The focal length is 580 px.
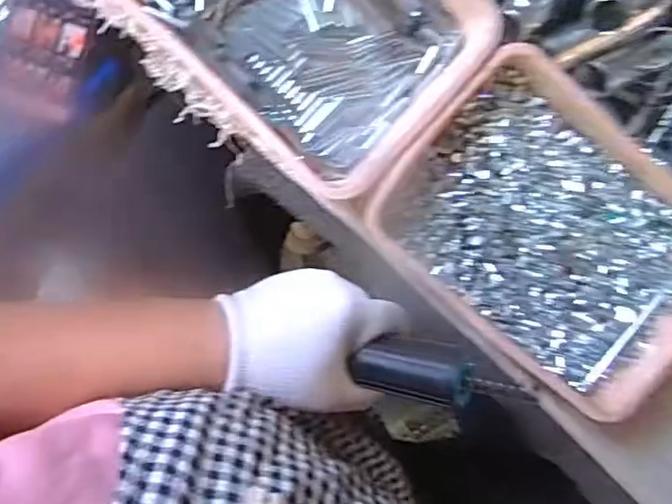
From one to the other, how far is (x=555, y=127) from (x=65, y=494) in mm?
323

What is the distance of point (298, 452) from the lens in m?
0.284

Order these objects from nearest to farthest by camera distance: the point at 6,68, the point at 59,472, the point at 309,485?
the point at 59,472 < the point at 309,485 < the point at 6,68

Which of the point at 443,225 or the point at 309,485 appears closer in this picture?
the point at 309,485

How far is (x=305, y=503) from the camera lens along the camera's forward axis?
0.254 meters

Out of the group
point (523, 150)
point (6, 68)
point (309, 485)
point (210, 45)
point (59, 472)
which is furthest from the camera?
point (6, 68)

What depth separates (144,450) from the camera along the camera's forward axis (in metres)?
0.228

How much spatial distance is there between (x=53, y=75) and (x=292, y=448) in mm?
385

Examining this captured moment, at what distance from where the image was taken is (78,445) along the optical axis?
22.2cm

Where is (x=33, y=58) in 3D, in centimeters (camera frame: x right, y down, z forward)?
(-26.1, -16.7, 46.9)

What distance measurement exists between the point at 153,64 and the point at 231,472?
24.3 cm

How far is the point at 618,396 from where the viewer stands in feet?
1.201

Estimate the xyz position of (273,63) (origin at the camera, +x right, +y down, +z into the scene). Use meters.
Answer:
(-0.039, -0.113, 0.342)

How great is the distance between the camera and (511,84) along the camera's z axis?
0.353 meters

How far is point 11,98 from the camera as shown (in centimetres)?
47.5

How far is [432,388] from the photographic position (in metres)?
0.321

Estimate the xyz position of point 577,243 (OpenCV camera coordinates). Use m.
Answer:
(0.145, -0.005, 0.374)

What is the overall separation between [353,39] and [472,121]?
0.085m

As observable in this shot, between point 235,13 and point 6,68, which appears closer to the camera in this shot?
point 235,13

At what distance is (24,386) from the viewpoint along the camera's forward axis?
11.83 inches

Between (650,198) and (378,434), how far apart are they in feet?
1.072

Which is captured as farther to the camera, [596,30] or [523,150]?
[523,150]

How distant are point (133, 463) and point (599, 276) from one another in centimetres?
29.6
